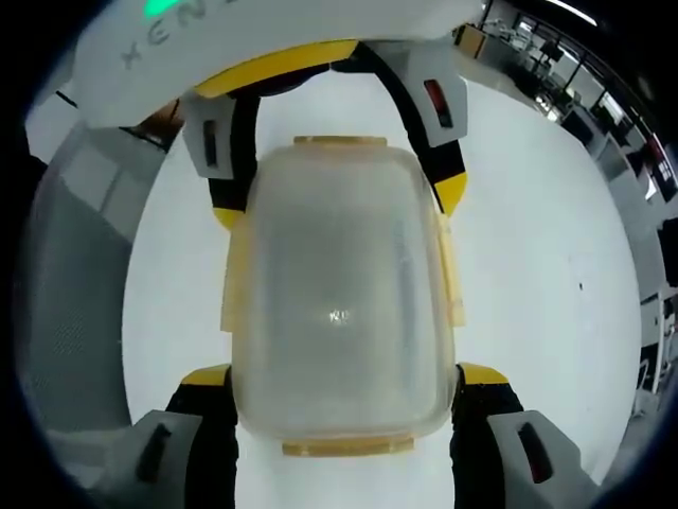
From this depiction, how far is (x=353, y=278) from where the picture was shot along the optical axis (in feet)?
0.360

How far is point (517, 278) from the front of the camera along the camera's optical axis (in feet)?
0.608

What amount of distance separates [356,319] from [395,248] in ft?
0.136

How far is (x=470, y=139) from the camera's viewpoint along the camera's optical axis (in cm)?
25.2

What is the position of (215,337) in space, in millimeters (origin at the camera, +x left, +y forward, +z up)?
(106, 159, -64)

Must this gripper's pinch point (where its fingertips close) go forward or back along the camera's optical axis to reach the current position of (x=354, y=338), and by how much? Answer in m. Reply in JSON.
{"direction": "back", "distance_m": 0.028}

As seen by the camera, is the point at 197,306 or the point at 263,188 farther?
the point at 197,306

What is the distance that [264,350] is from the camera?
0.316ft

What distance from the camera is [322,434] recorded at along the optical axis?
0.083 meters

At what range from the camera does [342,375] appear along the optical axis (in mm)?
93

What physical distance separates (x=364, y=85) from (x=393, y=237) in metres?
0.324

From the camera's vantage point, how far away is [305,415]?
8.6 cm

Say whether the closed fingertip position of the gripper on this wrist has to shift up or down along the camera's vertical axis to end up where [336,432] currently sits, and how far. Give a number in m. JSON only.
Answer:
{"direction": "down", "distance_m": 0.025}

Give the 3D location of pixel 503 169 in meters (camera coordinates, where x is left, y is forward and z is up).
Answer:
(-0.228, 0.238, 0.131)

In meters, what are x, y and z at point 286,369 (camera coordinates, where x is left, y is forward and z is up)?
(0.026, 0.094, -0.050)

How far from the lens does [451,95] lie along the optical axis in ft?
0.199

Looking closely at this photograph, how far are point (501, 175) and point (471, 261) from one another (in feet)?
0.510

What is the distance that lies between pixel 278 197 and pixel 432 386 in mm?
127

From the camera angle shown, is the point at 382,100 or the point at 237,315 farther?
the point at 382,100

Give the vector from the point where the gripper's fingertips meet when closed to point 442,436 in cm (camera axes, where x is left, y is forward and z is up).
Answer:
(-7.5, 0.8, -9.6)

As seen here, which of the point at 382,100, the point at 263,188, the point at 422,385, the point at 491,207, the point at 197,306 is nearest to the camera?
the point at 422,385

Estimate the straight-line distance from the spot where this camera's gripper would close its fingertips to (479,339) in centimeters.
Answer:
11.8

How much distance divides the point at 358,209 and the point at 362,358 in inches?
3.00

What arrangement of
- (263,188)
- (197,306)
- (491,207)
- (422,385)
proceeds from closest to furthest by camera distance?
(422,385) < (263,188) < (197,306) < (491,207)

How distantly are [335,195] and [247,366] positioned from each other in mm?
100

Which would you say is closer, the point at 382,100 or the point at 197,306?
the point at 197,306

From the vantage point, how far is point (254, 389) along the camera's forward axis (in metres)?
0.089
